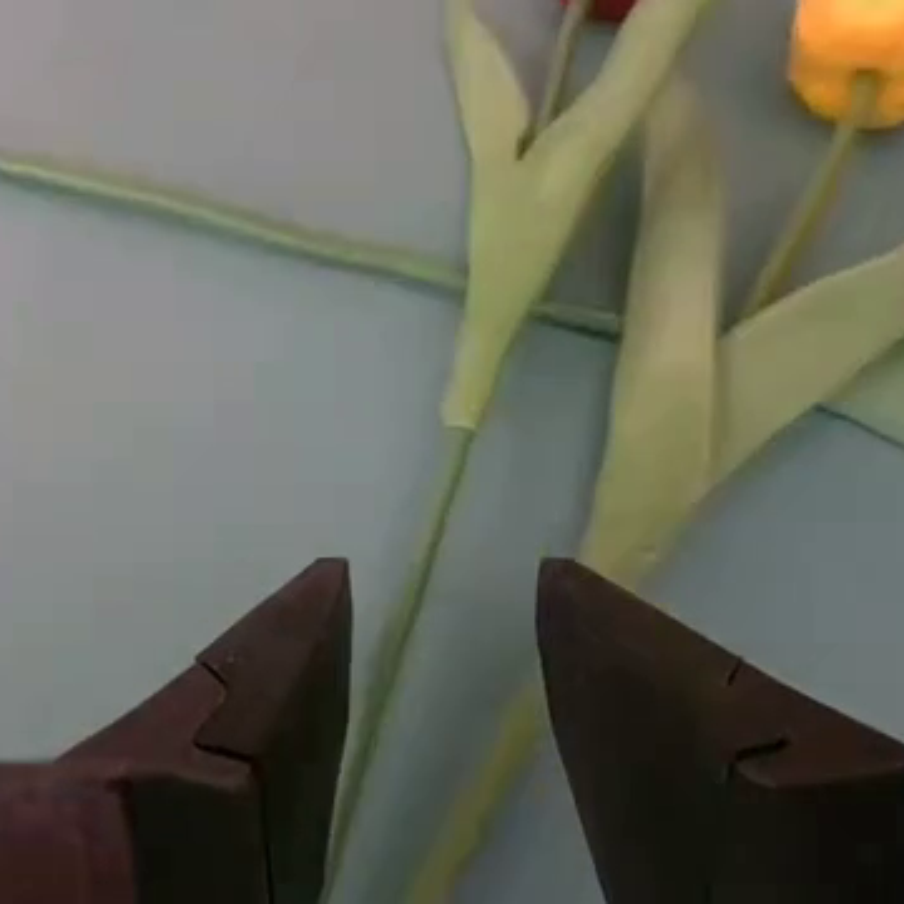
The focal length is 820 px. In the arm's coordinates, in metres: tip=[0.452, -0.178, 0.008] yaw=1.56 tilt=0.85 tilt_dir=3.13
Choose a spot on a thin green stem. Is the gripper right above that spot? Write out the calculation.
Thin green stem: pixel (420, 566)
Where the gripper would land: (448, 629)
Offset right in the picture ≈ -0.003 m
Offset up in the picture ≈ 0.010 m
Picture right, in the arm's axes = (cos(yaw), sin(yaw)) = (cos(1.56), sin(1.56)) = (0.011, 1.000)
Picture up, in the arm's axes = (-sin(yaw), cos(yaw)) = (-1.000, 0.011)
Move = offset right · picture right + offset up · picture up = -0.003 · (0.011, 1.000) + 0.010 · (-1.000, 0.011) = (-0.010, -0.003) m
New position = tip + move = (0.452, -0.178) + (-0.010, -0.003) = (0.442, -0.181) m
Length of the move = √((-0.010)² + (-0.003)²) = 0.010 m
Lined up (within 0.02 m)? 0.010 < 0.02, so yes
